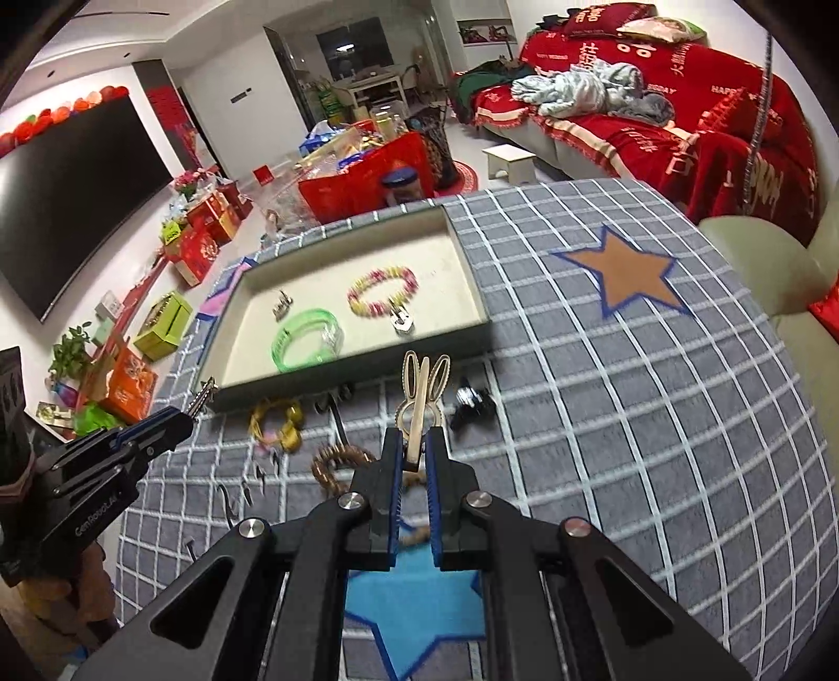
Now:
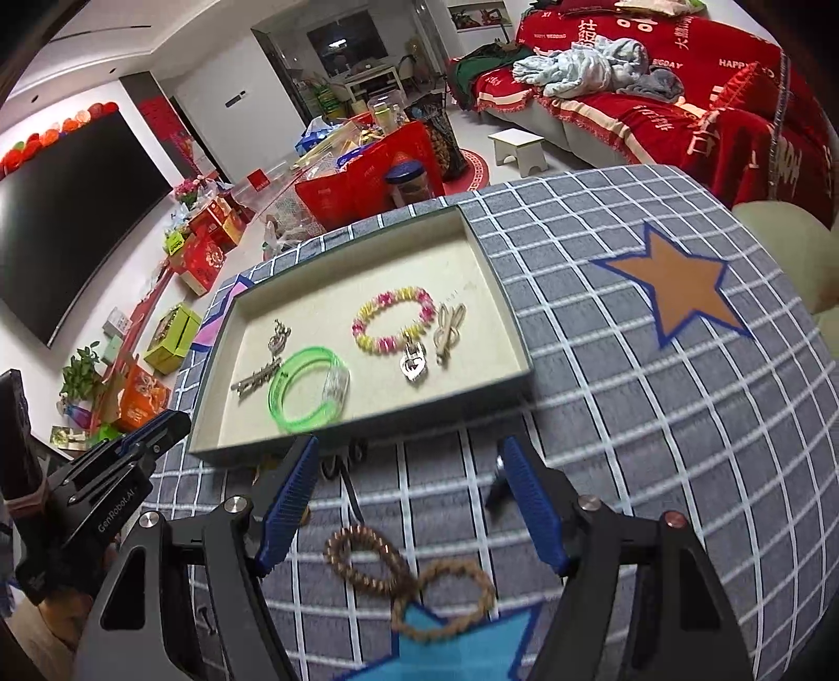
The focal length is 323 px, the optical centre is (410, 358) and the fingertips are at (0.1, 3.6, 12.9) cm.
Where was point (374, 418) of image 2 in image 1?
[363, 355]
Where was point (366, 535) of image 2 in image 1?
[350, 452]
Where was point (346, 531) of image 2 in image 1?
[332, 450]
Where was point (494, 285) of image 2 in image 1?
[467, 268]
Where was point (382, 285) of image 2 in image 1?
[374, 265]
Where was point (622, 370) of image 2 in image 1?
[568, 331]
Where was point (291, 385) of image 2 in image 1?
[292, 340]
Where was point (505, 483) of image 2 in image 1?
[468, 408]
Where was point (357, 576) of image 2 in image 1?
[340, 490]
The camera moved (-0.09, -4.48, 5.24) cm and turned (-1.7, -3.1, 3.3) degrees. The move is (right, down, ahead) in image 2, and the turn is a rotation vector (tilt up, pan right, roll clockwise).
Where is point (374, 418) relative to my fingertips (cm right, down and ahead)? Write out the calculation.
Same point in image 1: (363, 355)
Lens distortion: small
Without the rotation = (363, 355) rotated by (1.7, 3.1, -3.3) degrees = (380, 348)
Shift in y = 348 - 418 = -70 px
Pixels from centre = 348 - 358 = -10 px
Depth = (focal length * move down - pixels from centre * move ahead) / shift = (323 * (-4.48) - (-10) * 5.24) / (-70) = (-1447.04 - (-52.4)) / (-70) = -1394.64 / (-70) = 19.9 cm
Right of the camera = (x - centre x) * depth / focal length = (374 - 410) * 19.9 / 323 = -2.2 cm
Down from the camera = (y - centre y) * depth / focal length = (418 - 358) * 19.9 / 323 = 3.7 cm
From the fingertips = (right, down, depth) - fingertips = (-2.2, 3.7, 19.9) - (0.1, 3.6, 12.9) = (-2.3, 0.1, 7.0) cm
Between the fingers? no
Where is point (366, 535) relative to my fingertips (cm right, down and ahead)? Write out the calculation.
Same point in image 1: (350, 452)
Lens distortion: too large to triangulate
Depth ≈ 17.1 cm
Right of the camera ≈ -2.7 cm
Down from the camera ≈ 10.6 cm
From the fingertips = (right, down, depth) - fingertips = (-2.7, 10.6, 17.1) - (0.1, 3.6, 12.9) = (-2.8, 7.0, 4.2) cm
Between the fingers? no
